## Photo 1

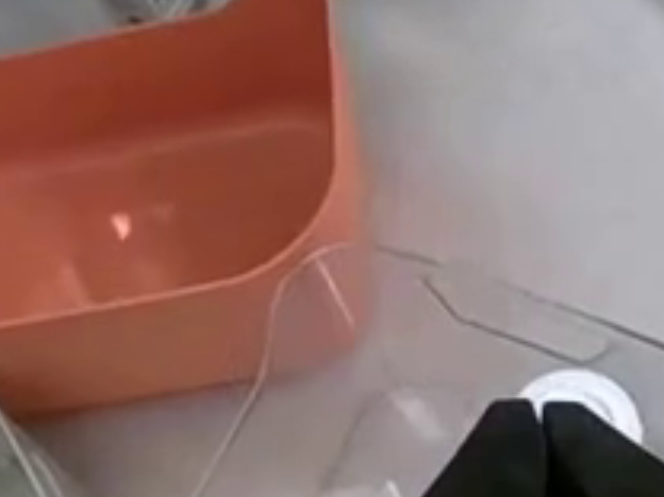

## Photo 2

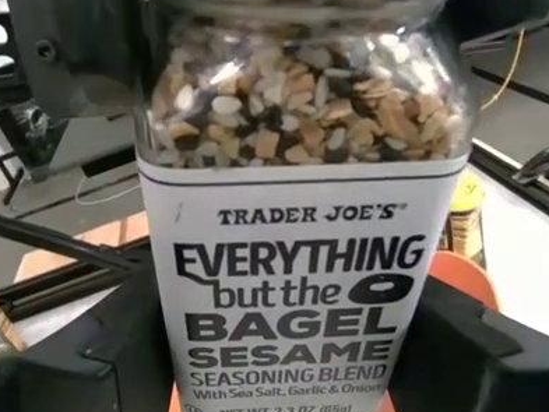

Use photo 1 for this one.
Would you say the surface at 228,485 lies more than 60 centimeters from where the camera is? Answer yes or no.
No
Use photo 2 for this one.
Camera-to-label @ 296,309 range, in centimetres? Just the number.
7.4
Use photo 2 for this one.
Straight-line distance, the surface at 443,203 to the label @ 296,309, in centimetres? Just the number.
2.8
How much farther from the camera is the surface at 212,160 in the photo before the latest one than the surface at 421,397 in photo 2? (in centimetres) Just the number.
48.7
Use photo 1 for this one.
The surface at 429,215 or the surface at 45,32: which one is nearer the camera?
surface at 429,215
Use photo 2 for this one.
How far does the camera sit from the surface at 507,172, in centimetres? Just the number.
61.0
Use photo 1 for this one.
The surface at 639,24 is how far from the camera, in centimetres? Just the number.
54.1
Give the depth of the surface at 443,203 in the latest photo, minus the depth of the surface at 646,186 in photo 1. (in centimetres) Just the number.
-42.7
